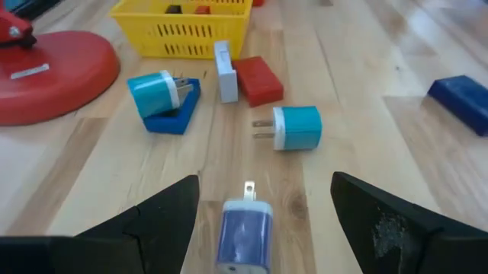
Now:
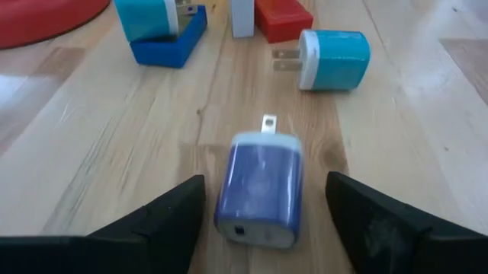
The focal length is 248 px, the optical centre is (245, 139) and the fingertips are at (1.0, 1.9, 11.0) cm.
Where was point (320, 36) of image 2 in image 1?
[285, 112]
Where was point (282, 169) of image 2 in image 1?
[258, 227]
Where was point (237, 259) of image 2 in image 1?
out of view
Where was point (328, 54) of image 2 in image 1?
[291, 128]
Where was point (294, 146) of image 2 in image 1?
[265, 209]
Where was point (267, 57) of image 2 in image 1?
[249, 120]
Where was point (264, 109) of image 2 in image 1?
[247, 168]
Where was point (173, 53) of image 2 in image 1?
[176, 124]
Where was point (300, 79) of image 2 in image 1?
[273, 143]
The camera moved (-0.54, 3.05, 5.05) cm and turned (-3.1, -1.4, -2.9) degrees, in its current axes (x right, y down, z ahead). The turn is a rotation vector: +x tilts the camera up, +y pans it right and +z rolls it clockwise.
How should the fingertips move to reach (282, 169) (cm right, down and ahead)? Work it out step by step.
Match in image 1: (258, 227)
Lens distortion: small
Corrected for the turn = (258, 227) rotated by (3.1, 1.4, 2.9) degrees = (260, 213)
Disparity in y = 213 - 169 = 44 px
Pixels from centre = 213 - 139 = 74 px
Depth = (focal length * move down - pixels from centre * move ahead) / disparity = (248 * 3.05 - 74 * 5.05) / 44 = (756.4 - 373.7) / 44 = 382.7 / 44 = 8.7 cm
Right of the camera = (x - centre x) * depth / focal length = (282 - 245) * 8.7 / 248 = 1.3 cm
Down from the camera = (y - centre y) * depth / focal length = (169 - 139) * 8.7 / 248 = 1.1 cm
From the fingertips = (right, down, depth) - fingertips = (1.3, 1.1, 8.7) - (1.0, 1.9, 11.0) = (0.3, -0.8, -2.3) cm
Would the fingertips close on that exact spot? maybe
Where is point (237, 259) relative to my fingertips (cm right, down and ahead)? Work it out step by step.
Match in image 1: out of view, so can't triangulate
Depth by eye: about 9.6 cm
Right of the camera = (x - centre x) * depth / focal length = (237 - 245) * 9.6 / 248 = -0.3 cm
Down from the camera = (y - centre y) * depth / focal length = (259 - 139) * 9.6 / 248 = 4.6 cm
From the fingertips = (right, down, depth) - fingertips = (-0.3, 4.6, 9.6) - (1.0, 1.9, 11.0) = (-1.3, 2.7, -1.4) cm
Would the fingertips close on that exact spot? no
